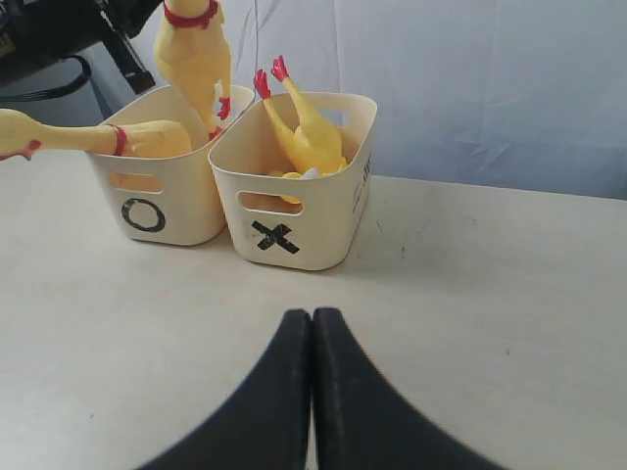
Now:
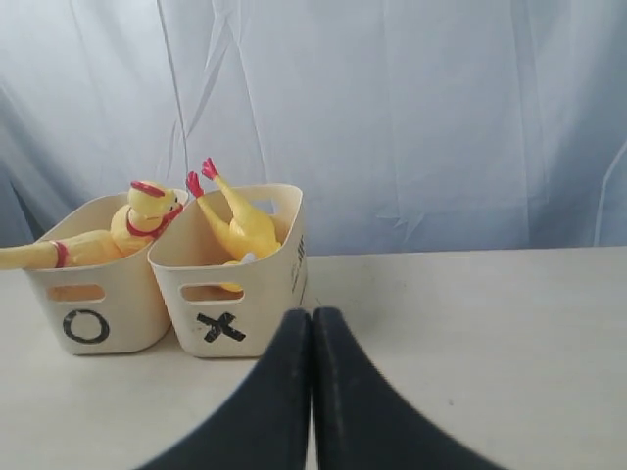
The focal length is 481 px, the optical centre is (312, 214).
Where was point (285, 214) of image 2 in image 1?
[355, 129]
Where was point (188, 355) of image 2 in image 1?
[241, 258]
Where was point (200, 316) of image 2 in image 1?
[255, 224]
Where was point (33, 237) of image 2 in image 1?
[102, 117]
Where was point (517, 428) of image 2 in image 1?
[577, 394]
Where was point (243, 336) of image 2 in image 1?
[297, 249]
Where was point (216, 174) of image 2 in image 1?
[286, 75]
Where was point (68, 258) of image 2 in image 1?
[126, 146]
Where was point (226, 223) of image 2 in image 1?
[291, 130]
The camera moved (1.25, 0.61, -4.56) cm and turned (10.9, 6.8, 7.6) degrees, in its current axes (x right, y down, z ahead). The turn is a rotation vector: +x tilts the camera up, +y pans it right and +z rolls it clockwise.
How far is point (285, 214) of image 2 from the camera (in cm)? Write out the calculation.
In image 1: (355, 129)
Lens distortion: small
With the camera's turn undone = (355, 129) rotated by (-10.9, -6.8, -7.6) degrees = (292, 220)
Disparity in x = 292 − 285 = 7 px, too small to triangulate
Depth ≈ 75.5 cm
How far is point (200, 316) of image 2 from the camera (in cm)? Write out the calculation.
In image 1: (255, 224)
Lens distortion: small
With the camera's turn undone = (255, 224) rotated by (-10.9, -6.8, -7.6) degrees = (202, 330)
Disparity in y = 330 − 316 = 14 px
Pixels from centre = 330 − 214 = 116 px
Depth = (focal length × move down − pixels from centre × move ahead) / disparity = (481 × 0.61 − 116 × (-4.56)) / 14 = (293.41 − (-528.96)) / 14 = 822.37 / 14 = 58.7 cm
